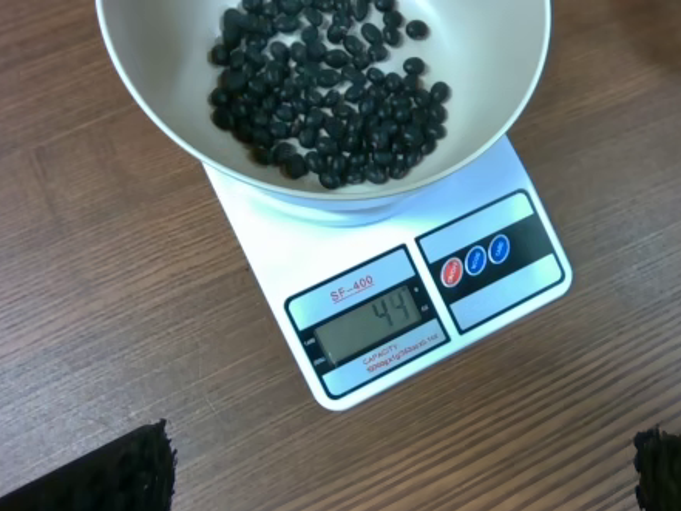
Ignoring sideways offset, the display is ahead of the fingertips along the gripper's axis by 14.8 centimetres.
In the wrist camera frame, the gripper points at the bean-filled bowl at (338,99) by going up.
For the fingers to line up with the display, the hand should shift 1.7 centimetres left.
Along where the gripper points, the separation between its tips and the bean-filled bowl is 18.4 centimetres.
